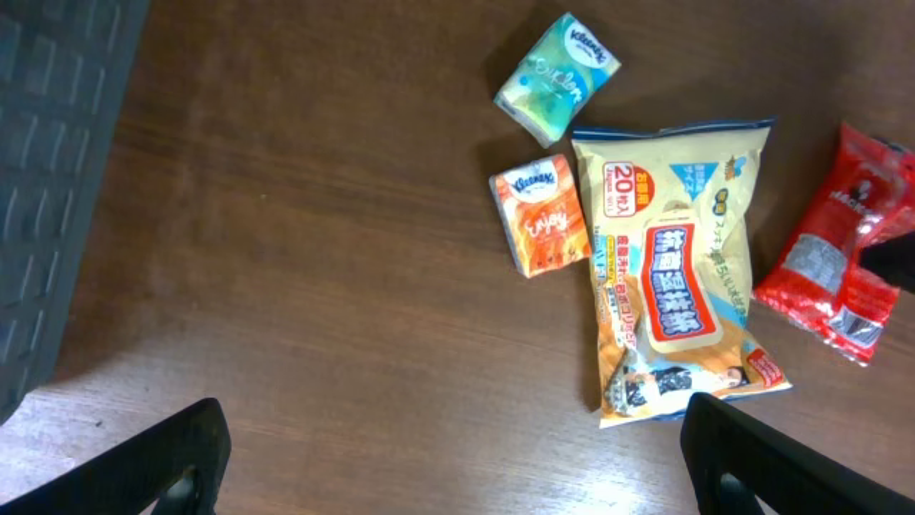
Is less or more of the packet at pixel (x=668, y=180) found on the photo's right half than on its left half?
more
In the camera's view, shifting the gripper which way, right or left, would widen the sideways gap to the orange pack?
left
